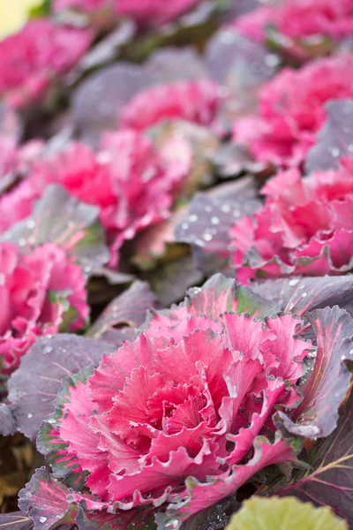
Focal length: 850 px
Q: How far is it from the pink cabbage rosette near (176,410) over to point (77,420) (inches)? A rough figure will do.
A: 3
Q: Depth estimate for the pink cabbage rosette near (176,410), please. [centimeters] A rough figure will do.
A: 57
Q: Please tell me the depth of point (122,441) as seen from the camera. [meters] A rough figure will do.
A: 0.59
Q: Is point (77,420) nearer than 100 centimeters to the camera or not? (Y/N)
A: Y
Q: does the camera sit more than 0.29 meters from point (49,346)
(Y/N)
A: Y
